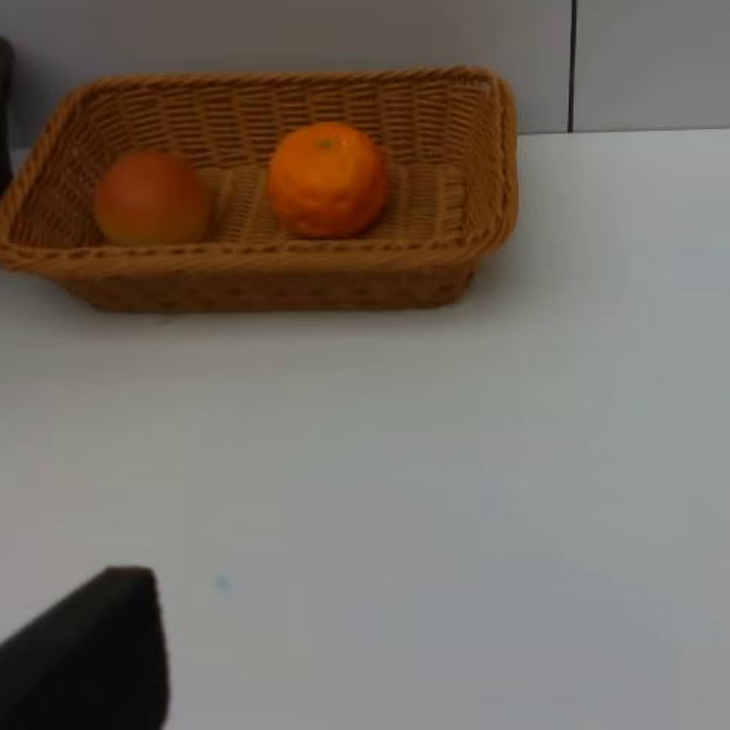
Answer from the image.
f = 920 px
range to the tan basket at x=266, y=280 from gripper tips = 424 mm
